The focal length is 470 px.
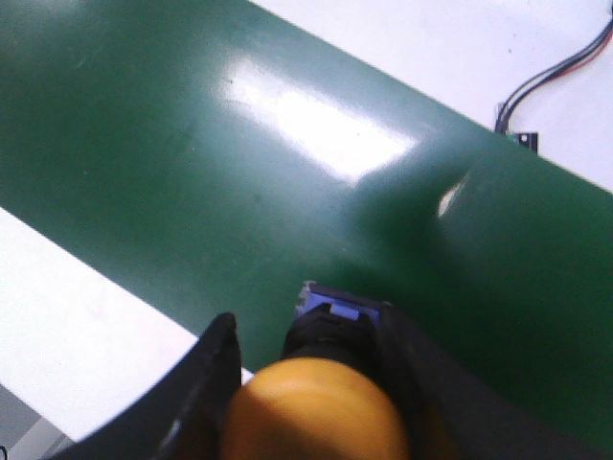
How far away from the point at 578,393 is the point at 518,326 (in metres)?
0.03

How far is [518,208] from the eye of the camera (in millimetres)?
179

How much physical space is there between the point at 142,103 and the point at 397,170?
0.11 meters

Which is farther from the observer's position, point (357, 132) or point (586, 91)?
point (586, 91)

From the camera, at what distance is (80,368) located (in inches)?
11.71

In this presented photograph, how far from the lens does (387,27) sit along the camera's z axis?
256 mm

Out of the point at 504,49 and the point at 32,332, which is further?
the point at 32,332

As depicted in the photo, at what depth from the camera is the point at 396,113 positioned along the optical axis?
186 mm

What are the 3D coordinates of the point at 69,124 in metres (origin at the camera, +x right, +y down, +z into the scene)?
(-0.106, -0.042, 0.209)

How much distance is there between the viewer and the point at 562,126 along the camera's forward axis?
0.796 feet

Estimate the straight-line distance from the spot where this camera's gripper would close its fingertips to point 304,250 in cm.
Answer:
7.8

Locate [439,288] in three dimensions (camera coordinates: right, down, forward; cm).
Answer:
(5.1, 2.7, 18.7)

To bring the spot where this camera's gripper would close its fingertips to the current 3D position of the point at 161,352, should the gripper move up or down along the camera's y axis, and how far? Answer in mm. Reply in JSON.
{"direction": "down", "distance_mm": 47}

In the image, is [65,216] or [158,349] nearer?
[65,216]

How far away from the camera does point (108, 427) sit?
0.07 meters

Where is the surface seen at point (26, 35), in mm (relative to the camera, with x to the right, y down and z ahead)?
(-125, -81, 209)

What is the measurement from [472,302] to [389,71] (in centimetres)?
13.6

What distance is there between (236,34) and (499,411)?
0.562 ft

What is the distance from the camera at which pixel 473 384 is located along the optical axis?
0.08 m

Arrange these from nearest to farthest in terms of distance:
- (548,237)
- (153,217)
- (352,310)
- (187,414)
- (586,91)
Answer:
1. (187,414)
2. (352,310)
3. (548,237)
4. (153,217)
5. (586,91)

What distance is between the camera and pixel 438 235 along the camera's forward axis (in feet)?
0.61

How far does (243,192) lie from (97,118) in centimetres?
7.3

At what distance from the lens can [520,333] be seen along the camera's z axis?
7.19 inches

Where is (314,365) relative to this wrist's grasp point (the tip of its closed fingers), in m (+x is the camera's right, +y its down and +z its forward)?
(0.000, -0.004, -0.028)

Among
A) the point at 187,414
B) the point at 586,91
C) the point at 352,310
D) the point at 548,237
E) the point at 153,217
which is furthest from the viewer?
the point at 586,91

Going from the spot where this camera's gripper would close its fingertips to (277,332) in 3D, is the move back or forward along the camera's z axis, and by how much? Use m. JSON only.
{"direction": "forward", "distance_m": 0.082}

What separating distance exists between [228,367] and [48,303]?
256 millimetres
